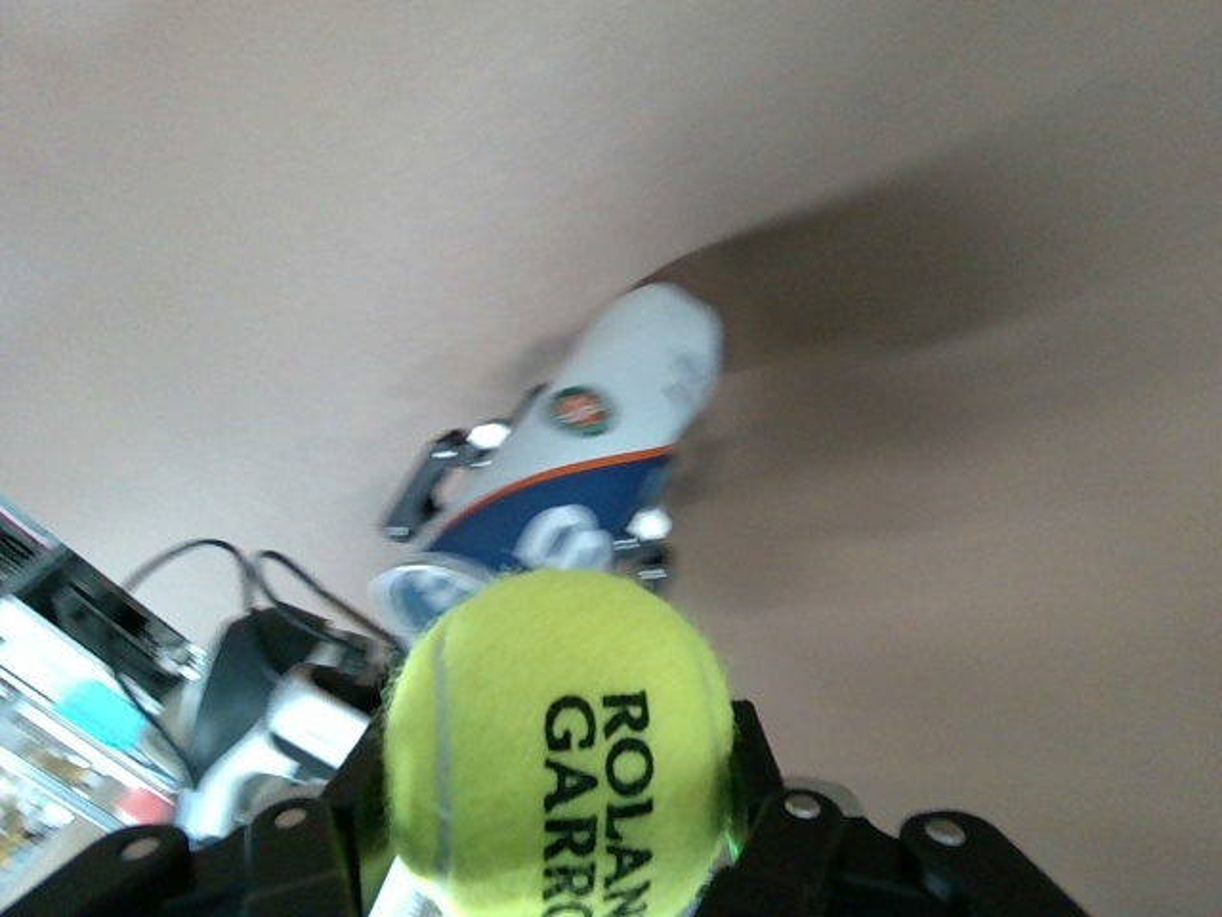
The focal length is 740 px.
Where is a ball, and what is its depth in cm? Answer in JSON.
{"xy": [562, 717], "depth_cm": 12.6}
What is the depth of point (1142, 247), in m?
0.290
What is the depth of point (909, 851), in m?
0.103
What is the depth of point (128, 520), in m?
0.926
